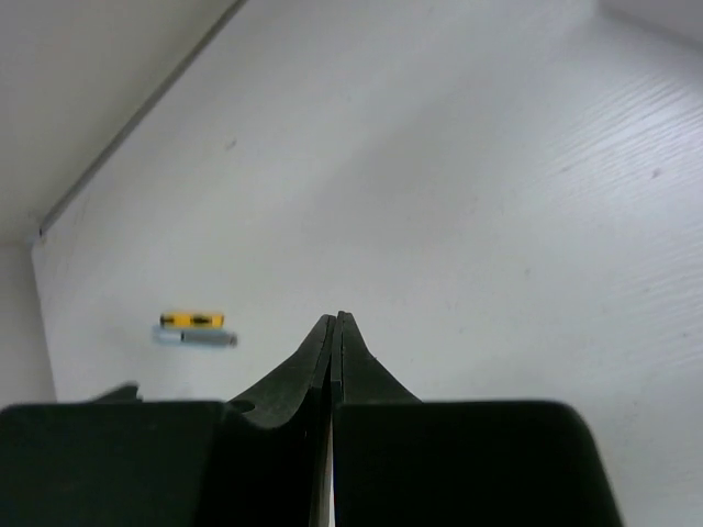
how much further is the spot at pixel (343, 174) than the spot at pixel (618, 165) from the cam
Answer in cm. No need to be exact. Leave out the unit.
11
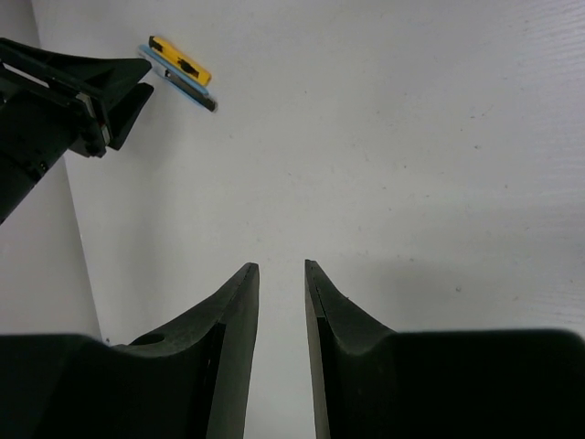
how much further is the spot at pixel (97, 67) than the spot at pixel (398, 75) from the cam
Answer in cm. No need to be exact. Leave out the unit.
10
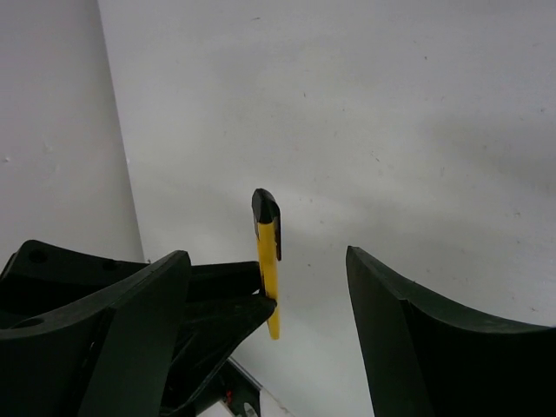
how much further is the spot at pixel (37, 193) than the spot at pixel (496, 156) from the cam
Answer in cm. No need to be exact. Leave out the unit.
41
